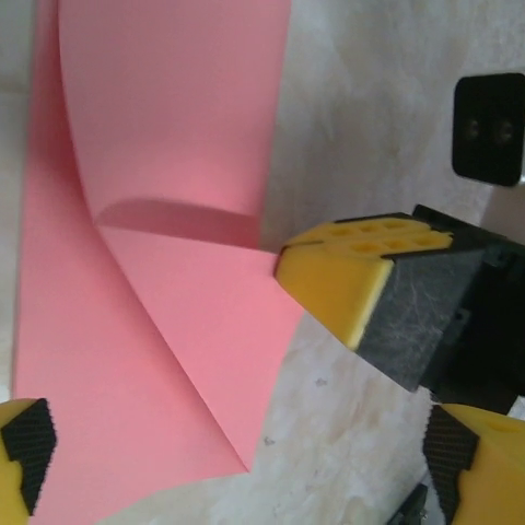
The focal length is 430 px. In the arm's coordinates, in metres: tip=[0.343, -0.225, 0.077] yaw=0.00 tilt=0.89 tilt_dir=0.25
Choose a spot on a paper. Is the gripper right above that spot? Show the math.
Paper: at (156, 325)
Spot straight below the gripper: (82, 341)
Error right in the picture ~ 0.028 m
Error up in the picture ~ -0.003 m
Picture right, in the arm's axes = (cos(yaw), sin(yaw)) = (cos(0.00), sin(0.00)) = (1.000, 0.000)
Picture up, in the arm's axes = (-sin(yaw), cos(yaw)) = (0.000, 1.000)
Move = error right * picture right + error up * picture up = 0.028 * (1.000, 0.000) + (-0.003) * (0.000, 1.000) = (0.028, -0.003) m
New position = tip + move = (0.343, -0.225) + (0.028, -0.003) = (0.371, -0.228) m
Distance to move = sqrt(0.028**2 + (-0.003)**2) = 0.028 m
Lined up (within 0.02 m)? 0.028 >= 0.02, so no
